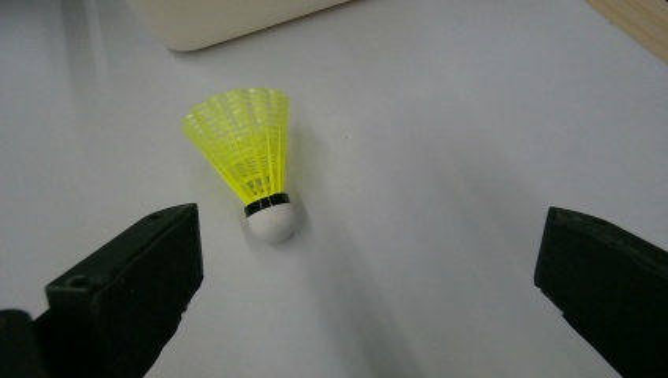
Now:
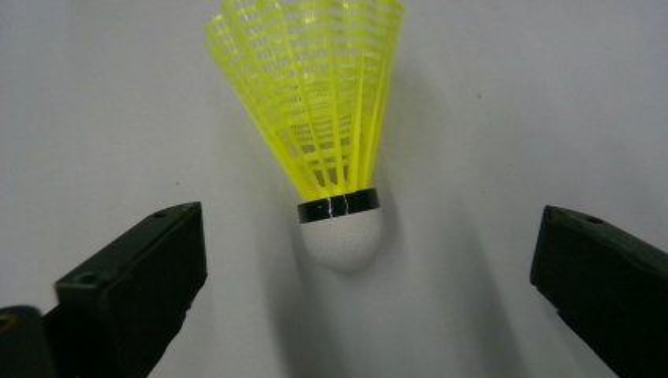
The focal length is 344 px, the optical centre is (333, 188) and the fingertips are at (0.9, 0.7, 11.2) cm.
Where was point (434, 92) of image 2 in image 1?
[320, 138]
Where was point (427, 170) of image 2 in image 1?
[320, 182]
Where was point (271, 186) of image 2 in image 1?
[228, 206]
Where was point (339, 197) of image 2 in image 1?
[265, 198]
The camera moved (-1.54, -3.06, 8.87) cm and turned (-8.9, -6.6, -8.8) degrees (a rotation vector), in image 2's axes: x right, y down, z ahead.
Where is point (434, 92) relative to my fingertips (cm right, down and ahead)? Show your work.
In image 1: (320, 138)
Lens distortion: small
With the camera's turn undone = (320, 138) rotated by (8.9, 6.6, 8.8) degrees = (372, 83)
Parallax in x = 372 − 434 = -62 px
Pixels from centre = 372 − 333 = 39 px
Depth = (focal length × move right − pixels from centre × move ahead) / parallax = (344 × (-1.54) − 39 × 8.87) / (-62) = (-529.76 − 345.93) / (-62) = -875.69 / (-62) = 14.1 cm
Right of the camera = (x − centre x) × depth / focal length = (434 − 333) × 14.1 / 344 = 4.1 cm
Down from the camera = (y − centre y) × depth / focal length = (92 − 188) × 14.1 / 344 = -3.9 cm
Offset = (right, down, depth) − fingertips = (4.1, -3.9, 14.1) − (0.9, 0.7, 11.2) = (3.2, -4.6, 2.9) cm
Between the fingers? no
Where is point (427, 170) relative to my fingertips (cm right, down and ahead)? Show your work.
In image 1: (320, 182)
Lens distortion: small
With the camera's turn undone = (320, 182) rotated by (8.9, 6.6, 8.8) degrees = (365, 129)
Parallax in x = 365 − 427 = -62 px
Pixels from centre = 365 − 333 = 32 px
Depth = (focal length × move right − pixels from centre × move ahead) / parallax = (344 × (-1.54) − 32 × 8.87) / (-62) = (-529.76 − 283.84) / (-62) = -813.6 / (-62) = 13.1 cm
Right of the camera = (x − centre x) × depth / focal length = (427 − 333) × 13.1 / 344 = 3.6 cm
Down from the camera = (y − centre y) × depth / focal length = (170 − 188) × 13.1 / 344 = -0.7 cm
Offset = (right, down, depth) − fingertips = (3.6, -0.7, 13.1) − (0.9, 0.7, 11.2) = (2.7, -1.4, 1.9) cm
Between the fingers? no
